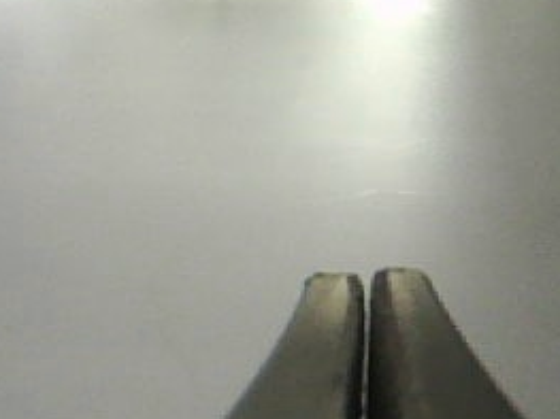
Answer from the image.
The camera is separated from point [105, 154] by 2.10 m.
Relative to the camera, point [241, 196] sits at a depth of 1.94 m.
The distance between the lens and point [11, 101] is 2.32 m.
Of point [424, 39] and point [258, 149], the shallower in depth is point [258, 149].
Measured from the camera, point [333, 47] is 2.48 m away.
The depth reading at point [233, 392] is 1.52 m.
